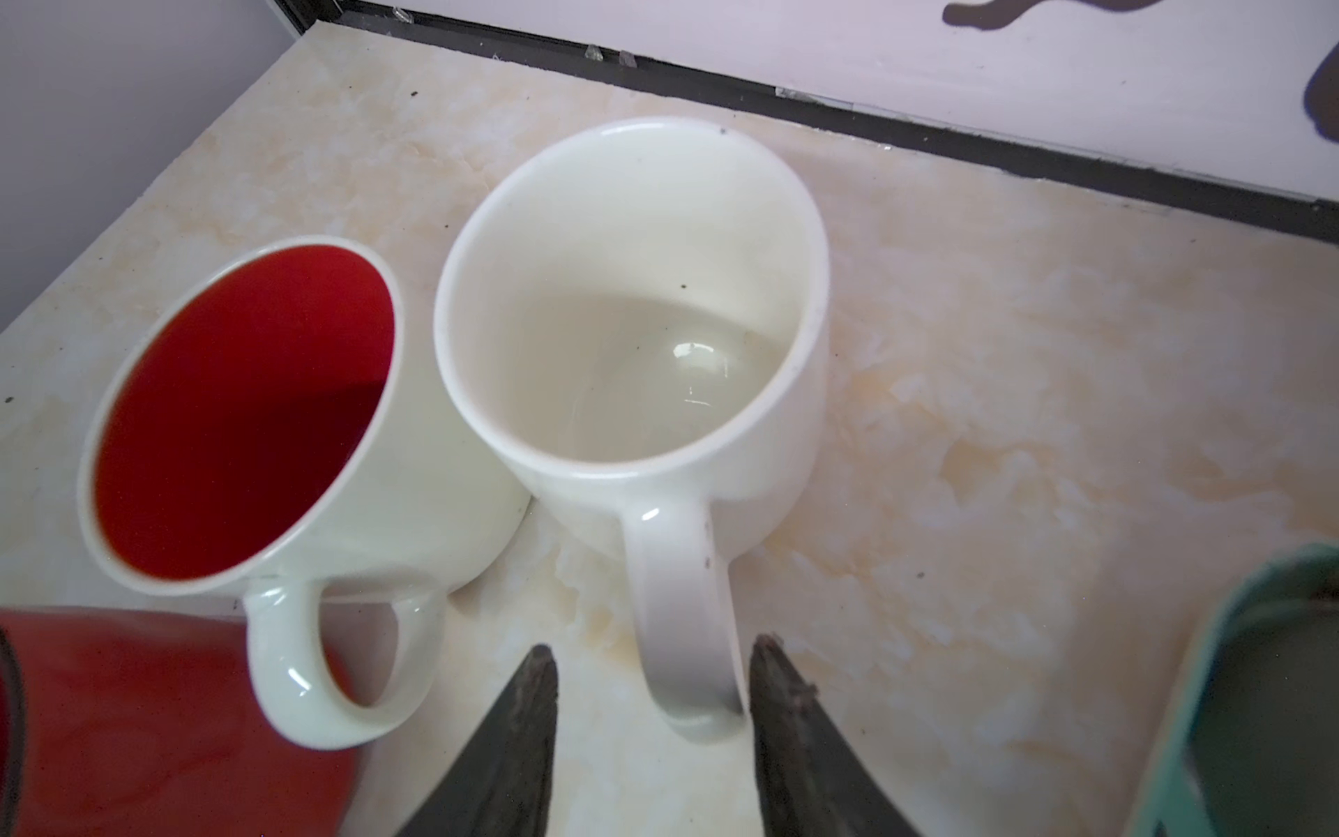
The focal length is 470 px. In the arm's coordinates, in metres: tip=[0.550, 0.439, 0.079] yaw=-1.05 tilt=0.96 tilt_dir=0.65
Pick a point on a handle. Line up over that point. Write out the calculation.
Handle: pixel (309, 710)
Going straight down, the gripper lands at: (655, 670)
Offset right in the picture: about -0.076 m
Offset up in the picture: about -0.008 m
Picture right, in the arm's axes = (cos(yaw), sin(yaw)) = (cos(-1.05), sin(-1.05)) = (0.498, -0.867)
Picture up, in the arm's axes = (-sin(yaw), cos(yaw)) = (0.867, 0.498)
Move = offset right * picture right + offset up * picture up = -0.076 * (0.498, -0.867) + (-0.008) * (0.867, 0.498) = (-0.045, 0.062) m
Goal = tip + move = (0.550, 0.439) + (-0.045, 0.062) = (0.505, 0.501) m
Distance to move = sqrt((-0.045)^2 + 0.062^2) = 0.077 m
Lined up to begin with (within 0.02 m)? 0.077 >= 0.02, so no
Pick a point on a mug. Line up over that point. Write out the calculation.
Mug: pixel (392, 518)
Going straight down, the gripper lands at: (655, 670)
Offset right in the picture: about -0.061 m
Offset up in the picture: about 0.028 m
Picture right, in the arm's axes = (cos(yaw), sin(yaw)) = (cos(-1.05), sin(-1.05)) = (0.498, -0.867)
Picture up, in the arm's axes = (-sin(yaw), cos(yaw)) = (0.867, 0.498)
Move = offset right * picture right + offset up * picture up = -0.061 * (0.498, -0.867) + 0.028 * (0.867, 0.498) = (-0.006, 0.067) m
Goal = tip + move = (0.550, 0.439) + (-0.006, 0.067) = (0.544, 0.506) m
Distance to move = sqrt((-0.006)^2 + 0.067^2) = 0.067 m
Lined up to begin with (within 0.02 m)? 0.067 >= 0.02, so no
